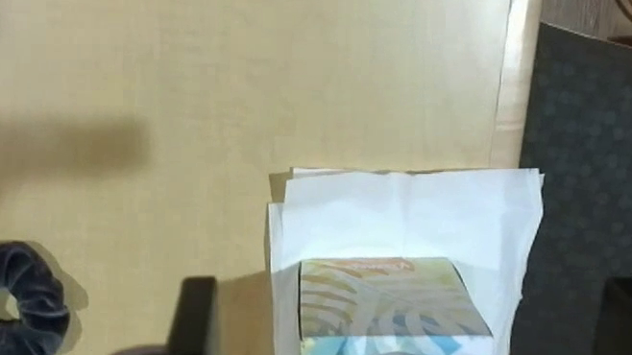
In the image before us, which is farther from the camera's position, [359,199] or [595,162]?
[595,162]

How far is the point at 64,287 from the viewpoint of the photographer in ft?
1.72

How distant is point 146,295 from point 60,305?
63 mm

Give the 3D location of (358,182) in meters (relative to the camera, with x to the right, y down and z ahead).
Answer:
(0.030, 0.004, 0.506)

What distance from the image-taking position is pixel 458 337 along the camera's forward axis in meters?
0.41

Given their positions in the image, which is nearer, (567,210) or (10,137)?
(10,137)

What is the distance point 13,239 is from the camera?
1.685ft

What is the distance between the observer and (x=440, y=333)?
0.41 m

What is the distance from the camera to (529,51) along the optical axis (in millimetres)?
503

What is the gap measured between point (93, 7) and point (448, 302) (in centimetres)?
30.6

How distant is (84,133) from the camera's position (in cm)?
49.9

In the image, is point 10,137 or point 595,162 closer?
point 10,137

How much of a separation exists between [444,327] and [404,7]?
0.22 m

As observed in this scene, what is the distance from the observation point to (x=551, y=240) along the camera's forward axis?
84.4 centimetres

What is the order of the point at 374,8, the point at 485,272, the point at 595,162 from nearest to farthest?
1. the point at 374,8
2. the point at 485,272
3. the point at 595,162

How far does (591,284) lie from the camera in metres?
0.86

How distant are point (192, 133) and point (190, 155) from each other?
0.02 m

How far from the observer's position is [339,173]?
0.51 metres

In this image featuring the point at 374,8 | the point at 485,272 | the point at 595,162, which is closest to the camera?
the point at 374,8

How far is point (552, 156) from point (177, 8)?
1.649 ft

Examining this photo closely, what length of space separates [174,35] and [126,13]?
0.114 feet

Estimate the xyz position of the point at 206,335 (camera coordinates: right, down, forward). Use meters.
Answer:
(-0.021, 0.029, 0.128)

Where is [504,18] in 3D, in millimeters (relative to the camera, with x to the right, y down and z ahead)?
(127, -106, 495)
